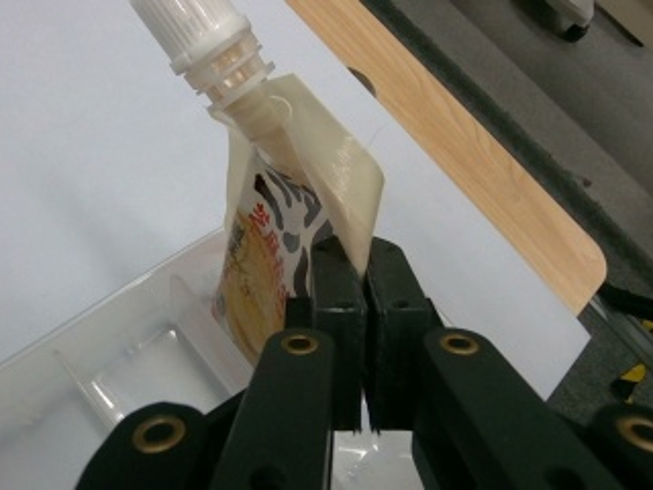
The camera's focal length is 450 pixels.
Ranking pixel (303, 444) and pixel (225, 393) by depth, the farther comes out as pixel (225, 393).
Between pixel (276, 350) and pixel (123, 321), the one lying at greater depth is pixel (123, 321).
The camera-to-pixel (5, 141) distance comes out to 24.2 centimeters.
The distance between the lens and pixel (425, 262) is 29.2 centimeters.
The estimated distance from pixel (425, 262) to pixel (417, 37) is 125.2 centimeters.
